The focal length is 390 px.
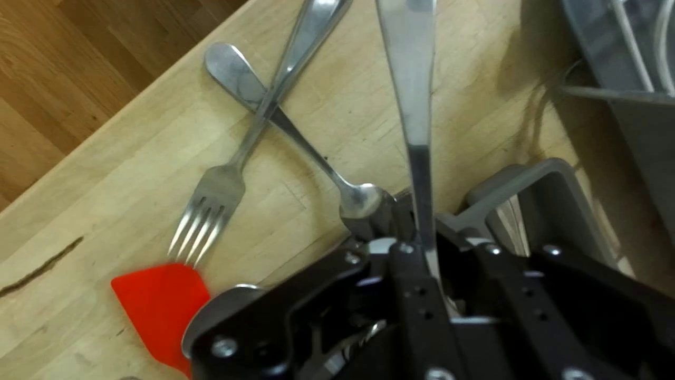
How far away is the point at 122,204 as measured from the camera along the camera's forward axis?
0.238 metres

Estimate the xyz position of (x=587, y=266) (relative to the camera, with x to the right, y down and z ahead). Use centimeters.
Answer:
(7.5, 2.3, 11.7)

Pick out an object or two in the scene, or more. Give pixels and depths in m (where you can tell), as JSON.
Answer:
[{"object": "table", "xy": [132, 180], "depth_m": 0.233}, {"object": "metal utensil", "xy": [414, 95]}]

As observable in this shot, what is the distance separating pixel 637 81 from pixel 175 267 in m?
0.297

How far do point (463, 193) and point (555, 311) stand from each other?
180 mm

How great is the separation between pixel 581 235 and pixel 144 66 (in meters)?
1.100

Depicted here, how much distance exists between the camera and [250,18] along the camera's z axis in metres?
0.210

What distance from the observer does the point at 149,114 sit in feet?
0.726

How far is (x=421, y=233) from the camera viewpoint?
141mm

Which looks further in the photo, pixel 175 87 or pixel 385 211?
pixel 385 211

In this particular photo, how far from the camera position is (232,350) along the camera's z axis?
0.274 ft

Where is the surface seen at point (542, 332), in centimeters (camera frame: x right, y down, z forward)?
(4.3, 3.0, 8.2)

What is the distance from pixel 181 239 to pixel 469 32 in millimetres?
218

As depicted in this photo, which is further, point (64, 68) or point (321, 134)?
point (64, 68)

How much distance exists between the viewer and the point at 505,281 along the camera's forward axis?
0.102 metres

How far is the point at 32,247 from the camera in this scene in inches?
9.49

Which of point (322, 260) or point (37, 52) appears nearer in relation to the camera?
point (322, 260)

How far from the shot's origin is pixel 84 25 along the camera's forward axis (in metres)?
0.988
